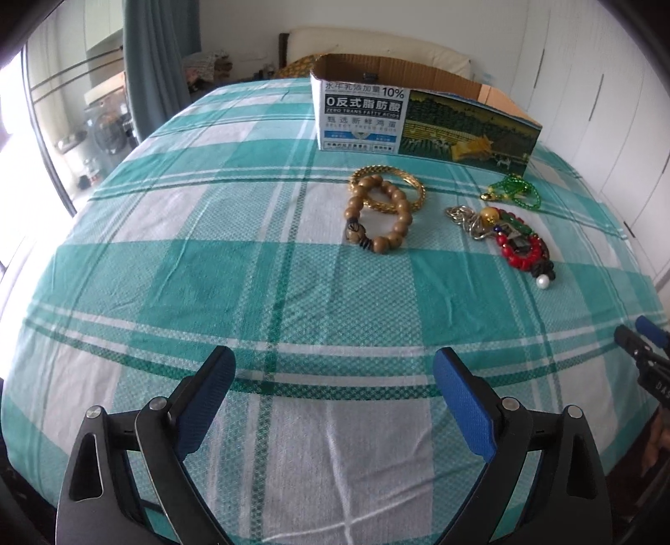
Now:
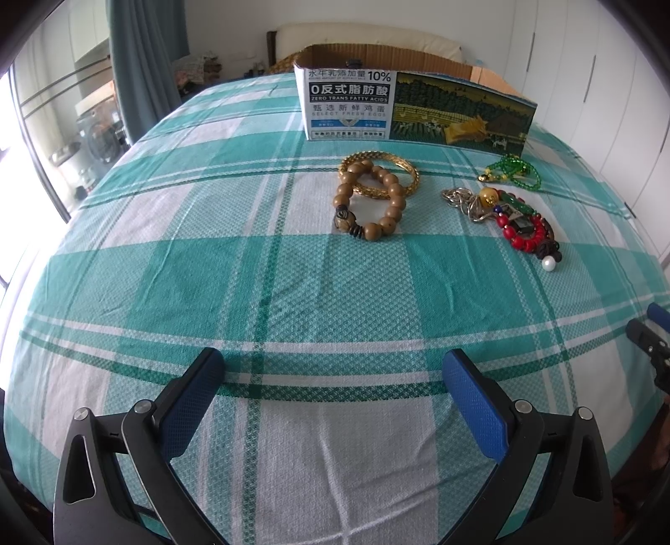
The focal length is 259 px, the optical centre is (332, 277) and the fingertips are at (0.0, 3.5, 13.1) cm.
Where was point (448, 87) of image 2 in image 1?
[458, 107]
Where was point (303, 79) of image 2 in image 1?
[320, 90]
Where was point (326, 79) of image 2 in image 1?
[342, 92]
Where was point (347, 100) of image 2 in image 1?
[361, 114]
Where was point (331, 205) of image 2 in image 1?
[342, 217]
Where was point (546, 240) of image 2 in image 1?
[541, 260]
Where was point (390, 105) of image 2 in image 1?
[401, 121]
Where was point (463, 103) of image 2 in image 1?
[471, 123]
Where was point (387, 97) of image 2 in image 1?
[399, 114]
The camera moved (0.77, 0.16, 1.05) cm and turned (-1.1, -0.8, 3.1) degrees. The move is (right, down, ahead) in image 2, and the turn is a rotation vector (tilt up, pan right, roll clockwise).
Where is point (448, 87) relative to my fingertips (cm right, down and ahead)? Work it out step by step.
In image 1: (458, 107)
Lens distortion: too large to triangulate
Depth ≈ 18.4 cm
Right of the camera ≈ 11.3 cm
Down from the camera ≈ -18.6 cm
Offset = (right, down, depth) - fingertips = (11.3, -18.6, 18.4) - (0.0, 3.5, 13.1) = (11.3, -22.1, 5.3) cm
Between the fingers? no
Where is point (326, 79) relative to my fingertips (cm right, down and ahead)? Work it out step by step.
In image 1: (342, 92)
Lens distortion: too large to triangulate
Depth ≈ 18.6 cm
Right of the camera ≈ -0.5 cm
Down from the camera ≈ -18.1 cm
Offset = (right, down, depth) - fingertips = (-0.5, -18.1, 18.6) - (0.0, 3.5, 13.1) = (-0.5, -21.6, 5.5) cm
Between the fingers? no
